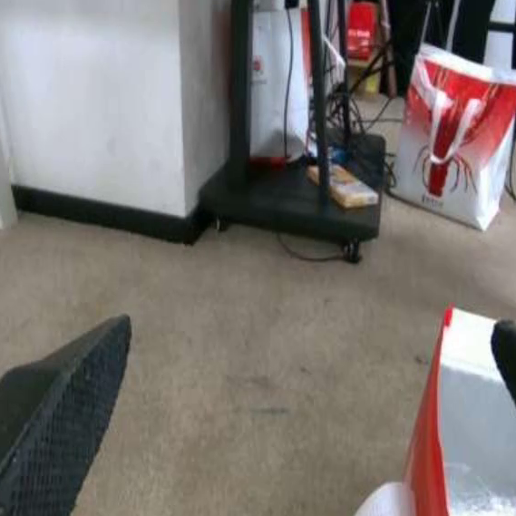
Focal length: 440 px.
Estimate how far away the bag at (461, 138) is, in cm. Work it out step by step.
True size ≈ 27.9 cm
Edges: (403, 126), (510, 149)
Size in pixels = √((510 - 403)² + (149 - 126)²) = 109 px
Depth = focal length × true size / size in pixels = 440 × 27.9 / 109 = 112.6 cm
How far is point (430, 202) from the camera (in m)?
1.239
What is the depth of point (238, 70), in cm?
95.2
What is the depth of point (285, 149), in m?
1.122
